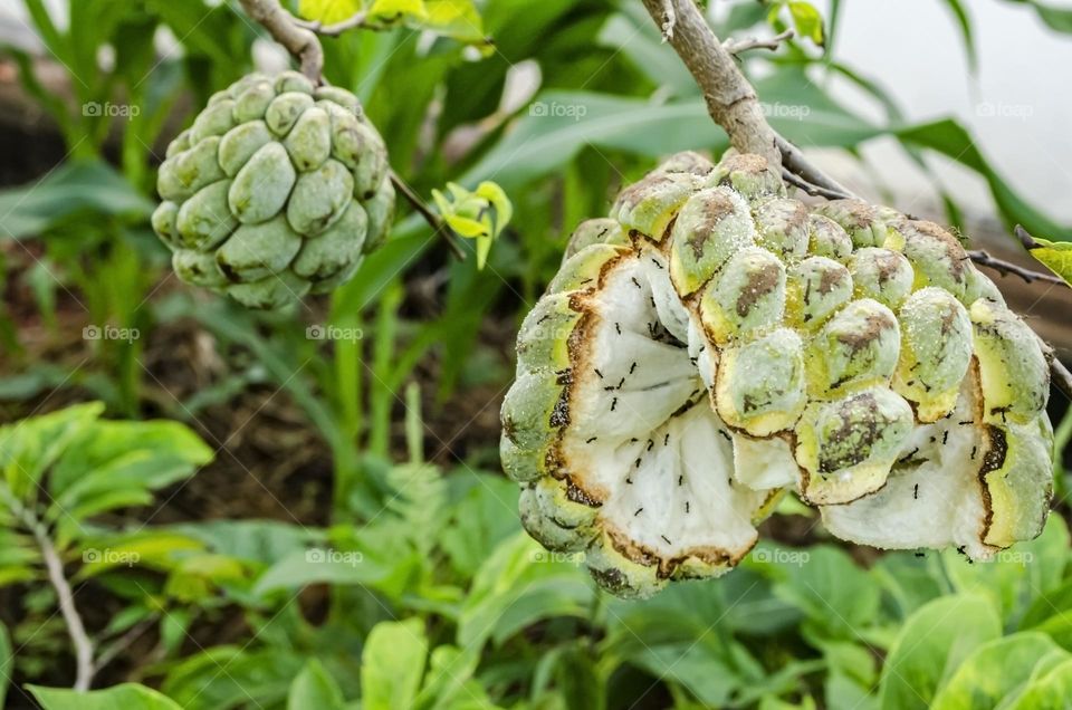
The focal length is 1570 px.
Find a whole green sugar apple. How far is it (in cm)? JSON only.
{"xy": [769, 381], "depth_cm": 27.3}
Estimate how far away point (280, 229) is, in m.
0.359
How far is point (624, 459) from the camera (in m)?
0.305
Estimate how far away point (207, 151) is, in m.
0.358
